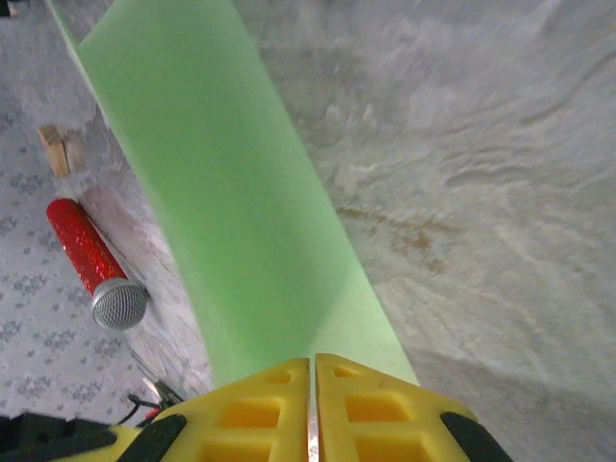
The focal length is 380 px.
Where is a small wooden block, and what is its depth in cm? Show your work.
Pixel: (48, 132)
Endpoints: (47, 125), (64, 176)
Size in the image = sqrt((64 - 47)^2 + (176 - 125)^2) = 54 px
Physical size: about 6.3 cm
Distance = focal length * physical size / size in the image = 380 * 6.3 / 54 = 44.3 cm
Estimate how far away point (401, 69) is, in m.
0.08
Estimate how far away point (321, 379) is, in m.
0.08
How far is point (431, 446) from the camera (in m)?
0.06
